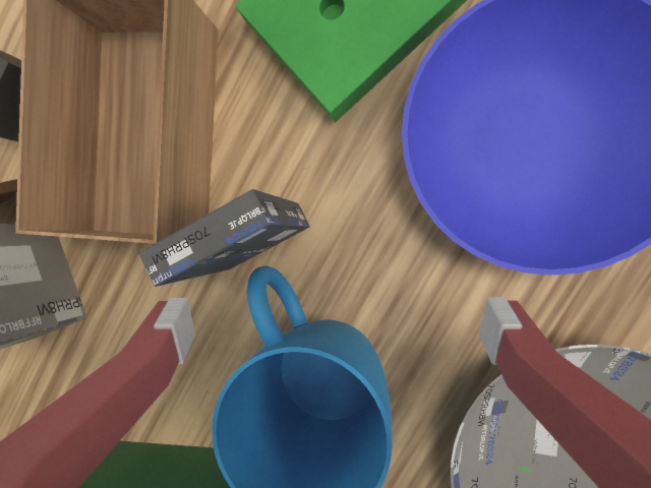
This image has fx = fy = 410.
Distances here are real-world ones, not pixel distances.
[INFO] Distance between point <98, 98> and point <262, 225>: 0.199 m
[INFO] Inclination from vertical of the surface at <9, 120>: 0 deg
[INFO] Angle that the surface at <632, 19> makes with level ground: 65 deg
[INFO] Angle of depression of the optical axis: 81 deg
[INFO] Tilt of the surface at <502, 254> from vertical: 24 deg
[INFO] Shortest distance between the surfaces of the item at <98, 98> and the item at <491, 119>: 0.128 m
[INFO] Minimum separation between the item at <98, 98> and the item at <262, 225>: 0.010 m
